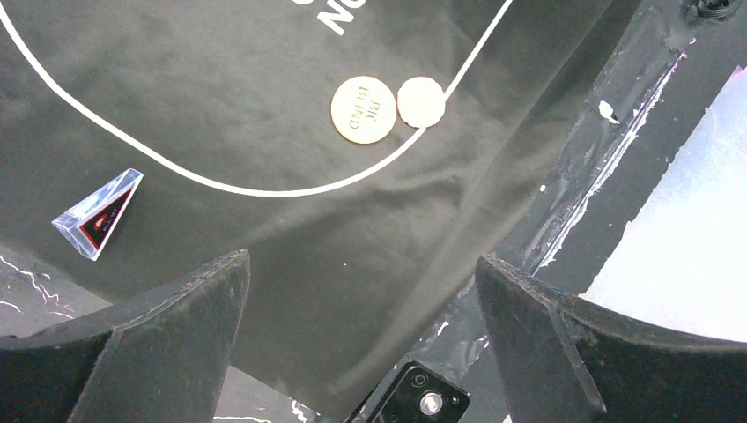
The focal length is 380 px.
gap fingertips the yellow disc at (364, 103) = 7.0 inches
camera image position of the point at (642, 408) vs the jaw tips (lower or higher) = lower
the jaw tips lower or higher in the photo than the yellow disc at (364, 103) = lower
